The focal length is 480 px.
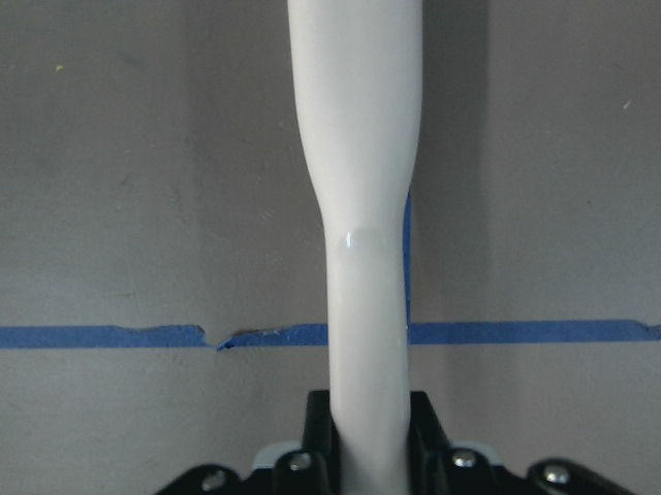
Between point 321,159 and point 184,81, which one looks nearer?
point 321,159

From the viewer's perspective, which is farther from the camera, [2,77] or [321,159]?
[2,77]

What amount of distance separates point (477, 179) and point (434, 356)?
0.08 meters

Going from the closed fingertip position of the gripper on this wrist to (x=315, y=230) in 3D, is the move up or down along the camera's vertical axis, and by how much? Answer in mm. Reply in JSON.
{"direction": "up", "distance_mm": 66}

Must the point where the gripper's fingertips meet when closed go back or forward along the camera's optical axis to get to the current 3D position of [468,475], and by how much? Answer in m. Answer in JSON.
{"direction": "back", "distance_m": 0.053}

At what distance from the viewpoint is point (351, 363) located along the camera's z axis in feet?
0.47

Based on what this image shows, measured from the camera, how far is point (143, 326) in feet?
0.68

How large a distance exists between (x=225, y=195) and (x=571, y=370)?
170mm

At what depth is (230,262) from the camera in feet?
0.67

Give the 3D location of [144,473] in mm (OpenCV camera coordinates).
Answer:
(-88, 105, 217)

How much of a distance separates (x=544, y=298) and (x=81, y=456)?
0.719 feet

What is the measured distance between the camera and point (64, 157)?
0.20 m

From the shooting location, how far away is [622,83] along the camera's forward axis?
0.20 metres

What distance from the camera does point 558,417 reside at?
0.704ft

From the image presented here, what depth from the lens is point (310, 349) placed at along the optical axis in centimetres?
21.0

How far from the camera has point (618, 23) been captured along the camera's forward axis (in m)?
0.19

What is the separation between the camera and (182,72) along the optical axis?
0.635 ft

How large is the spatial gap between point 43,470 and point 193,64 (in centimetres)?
19.4

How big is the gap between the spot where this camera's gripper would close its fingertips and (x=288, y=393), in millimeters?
62

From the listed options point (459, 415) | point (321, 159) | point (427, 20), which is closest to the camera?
point (321, 159)

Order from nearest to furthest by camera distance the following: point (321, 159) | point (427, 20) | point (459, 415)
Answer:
1. point (321, 159)
2. point (427, 20)
3. point (459, 415)

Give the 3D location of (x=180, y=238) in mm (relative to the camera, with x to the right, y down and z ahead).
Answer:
(-66, -2, 203)

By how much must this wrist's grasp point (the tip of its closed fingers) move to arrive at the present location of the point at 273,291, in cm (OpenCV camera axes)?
(-3.8, -4.0, 4.6)

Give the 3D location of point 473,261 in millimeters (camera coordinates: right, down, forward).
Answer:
(59, 7, 204)

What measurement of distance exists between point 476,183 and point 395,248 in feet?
0.23

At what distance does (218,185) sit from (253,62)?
0.05m

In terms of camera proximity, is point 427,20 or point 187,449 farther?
point 187,449
